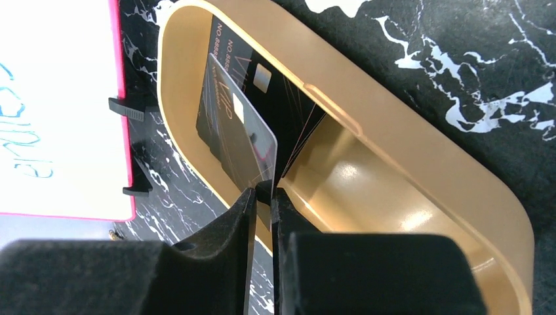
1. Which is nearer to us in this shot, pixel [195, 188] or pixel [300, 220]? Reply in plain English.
In the depth comparison of pixel [195, 188] and pixel [300, 220], the closer one is pixel [300, 220].
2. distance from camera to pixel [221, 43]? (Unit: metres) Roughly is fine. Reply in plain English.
The z-distance from the camera to pixel [221, 43] is 0.13 meters.
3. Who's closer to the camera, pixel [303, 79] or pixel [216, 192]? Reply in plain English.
Of pixel [303, 79] and pixel [216, 192], the lower depth value goes to pixel [303, 79].
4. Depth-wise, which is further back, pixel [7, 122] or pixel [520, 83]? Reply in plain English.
Comparing how far pixel [7, 122] and pixel [520, 83] are from the camera, the farther is pixel [7, 122].
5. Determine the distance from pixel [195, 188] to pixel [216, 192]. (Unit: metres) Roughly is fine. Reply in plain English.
The real-world distance between pixel [195, 188] and pixel [216, 192] is approximately 0.14 meters.
